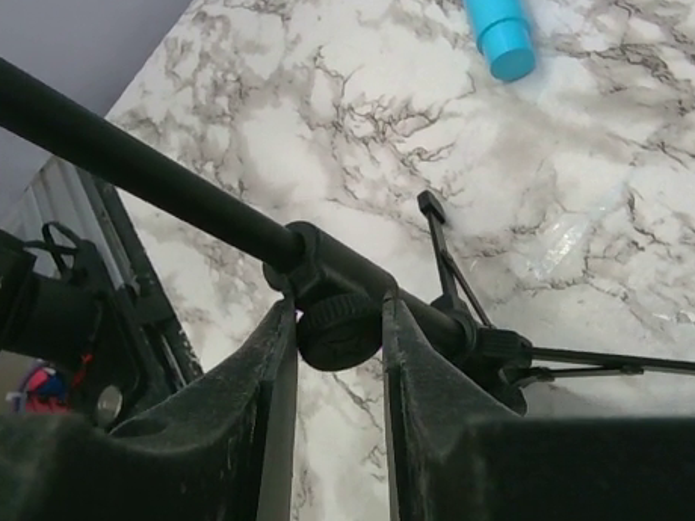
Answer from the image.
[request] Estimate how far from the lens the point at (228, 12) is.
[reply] 0.563 m.
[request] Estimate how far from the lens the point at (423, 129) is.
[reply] 0.358 m.
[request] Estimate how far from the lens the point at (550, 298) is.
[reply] 0.273 m.
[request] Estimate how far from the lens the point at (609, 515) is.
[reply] 0.031 m.
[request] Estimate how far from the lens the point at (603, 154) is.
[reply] 0.281 m.
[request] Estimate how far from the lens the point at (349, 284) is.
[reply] 0.154 m.
